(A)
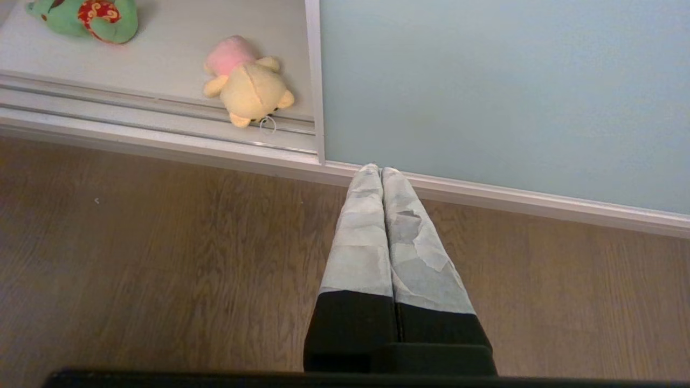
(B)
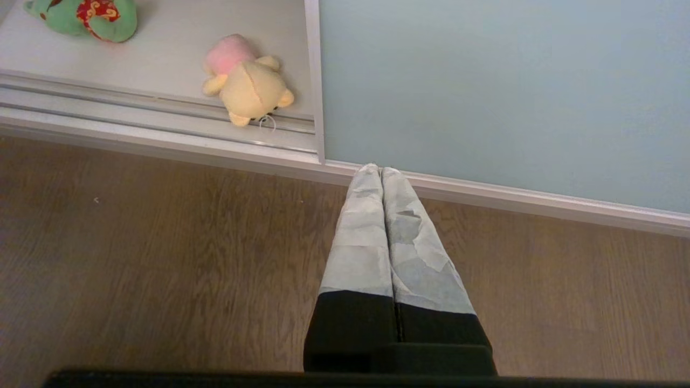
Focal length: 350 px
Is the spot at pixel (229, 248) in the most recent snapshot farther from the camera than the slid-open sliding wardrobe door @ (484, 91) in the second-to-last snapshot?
yes

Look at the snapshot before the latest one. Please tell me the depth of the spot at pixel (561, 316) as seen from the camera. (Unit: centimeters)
67.3 cm

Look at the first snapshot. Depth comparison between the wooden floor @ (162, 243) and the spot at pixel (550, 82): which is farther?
the wooden floor @ (162, 243)

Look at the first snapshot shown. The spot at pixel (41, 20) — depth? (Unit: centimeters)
68.1 cm

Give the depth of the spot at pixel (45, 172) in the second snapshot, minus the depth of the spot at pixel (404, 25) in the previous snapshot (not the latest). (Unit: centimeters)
37.5 cm

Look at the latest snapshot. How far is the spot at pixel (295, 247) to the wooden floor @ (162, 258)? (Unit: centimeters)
25.7 cm

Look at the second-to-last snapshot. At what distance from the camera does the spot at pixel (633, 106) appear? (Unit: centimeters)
40.6 cm

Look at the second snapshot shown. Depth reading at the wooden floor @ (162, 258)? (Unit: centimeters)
67.0 cm

